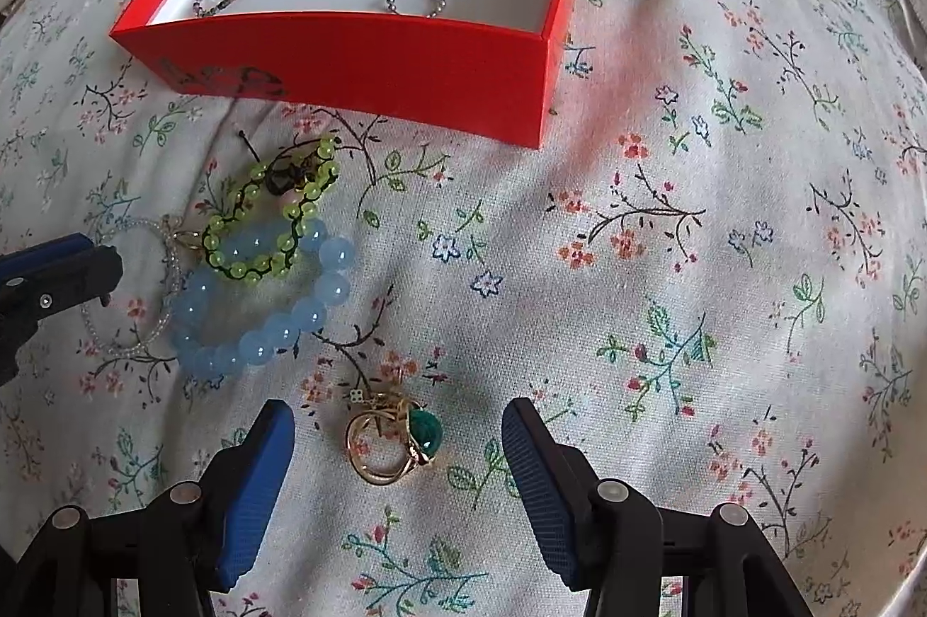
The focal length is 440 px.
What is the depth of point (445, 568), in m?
0.120
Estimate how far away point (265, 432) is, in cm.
9.9
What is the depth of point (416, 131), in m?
0.151
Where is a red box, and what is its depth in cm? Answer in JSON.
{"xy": [474, 77], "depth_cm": 11.1}
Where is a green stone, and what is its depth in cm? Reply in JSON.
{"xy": [426, 429], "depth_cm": 13.1}
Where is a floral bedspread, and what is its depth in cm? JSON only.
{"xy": [717, 279], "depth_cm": 12.3}
